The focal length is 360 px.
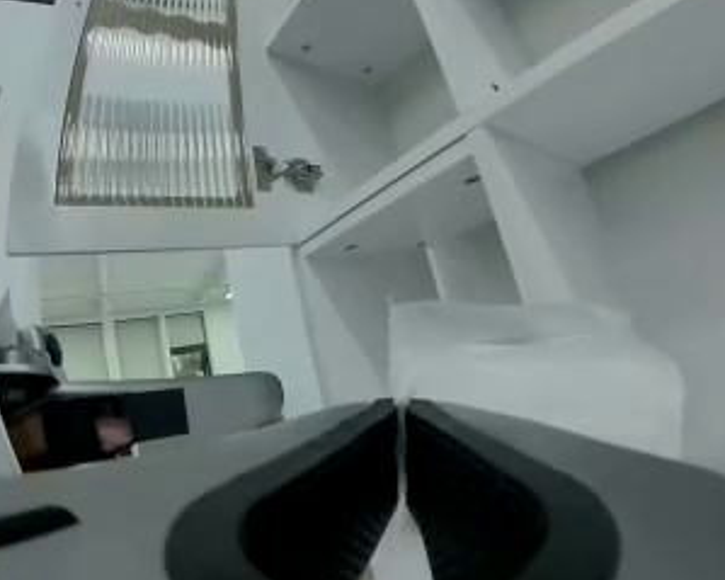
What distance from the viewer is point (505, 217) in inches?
9.34

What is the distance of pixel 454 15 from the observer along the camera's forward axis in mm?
273

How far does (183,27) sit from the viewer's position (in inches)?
16.58

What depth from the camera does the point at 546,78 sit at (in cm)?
19.3

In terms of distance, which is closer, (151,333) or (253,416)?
(253,416)

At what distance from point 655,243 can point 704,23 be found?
27.6 centimetres

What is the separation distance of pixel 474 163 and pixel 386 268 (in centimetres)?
26.8

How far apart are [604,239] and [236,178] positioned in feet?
1.504

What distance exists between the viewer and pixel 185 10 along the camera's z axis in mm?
426

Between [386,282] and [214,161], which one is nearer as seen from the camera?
[214,161]

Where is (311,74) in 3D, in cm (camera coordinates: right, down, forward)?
(-9.3, -35.8, 54.7)

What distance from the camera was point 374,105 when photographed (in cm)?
62.5

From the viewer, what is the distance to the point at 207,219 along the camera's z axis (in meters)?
0.393

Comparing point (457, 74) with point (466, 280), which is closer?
point (457, 74)

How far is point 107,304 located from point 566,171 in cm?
609.9

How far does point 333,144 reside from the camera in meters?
0.538

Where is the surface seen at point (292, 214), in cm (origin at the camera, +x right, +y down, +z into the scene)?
(-9.1, -9.5, 46.1)
